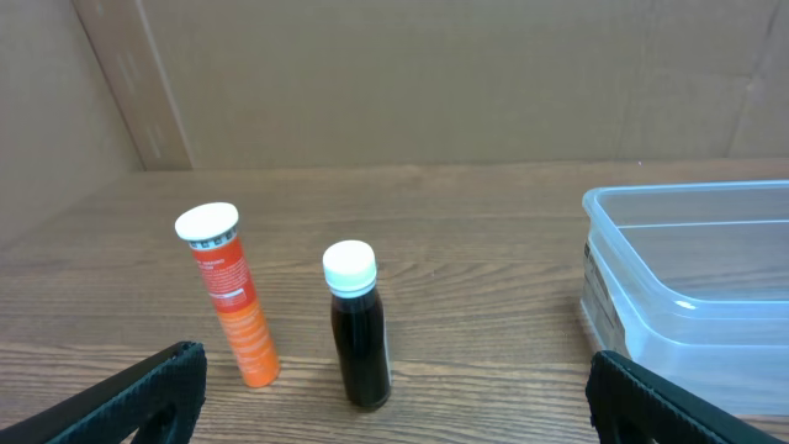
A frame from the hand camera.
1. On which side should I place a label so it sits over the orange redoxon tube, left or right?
left
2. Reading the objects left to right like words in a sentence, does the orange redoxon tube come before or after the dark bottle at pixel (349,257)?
before
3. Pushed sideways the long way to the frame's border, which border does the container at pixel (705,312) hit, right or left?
left
